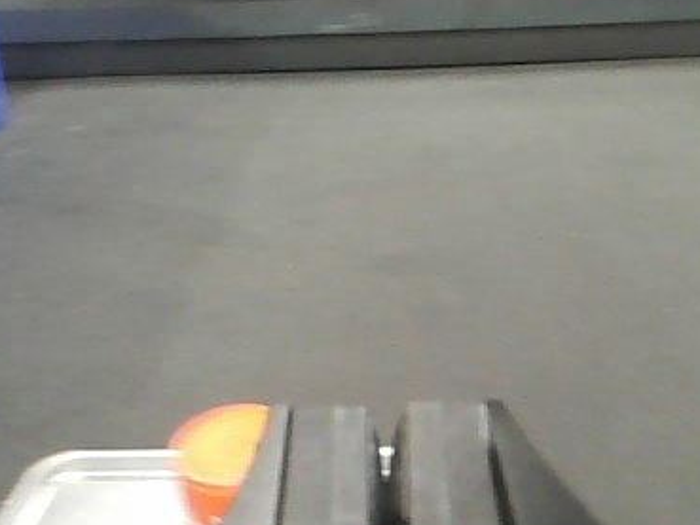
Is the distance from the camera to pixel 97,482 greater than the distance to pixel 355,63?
No

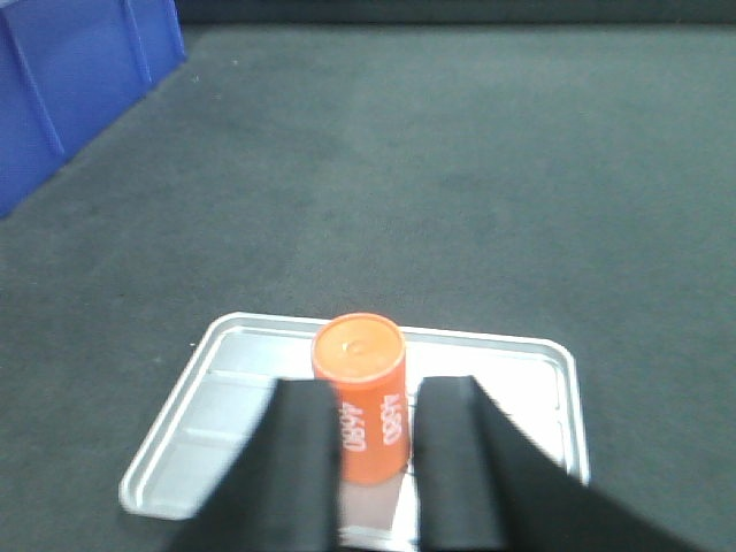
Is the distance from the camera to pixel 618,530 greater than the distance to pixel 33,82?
No

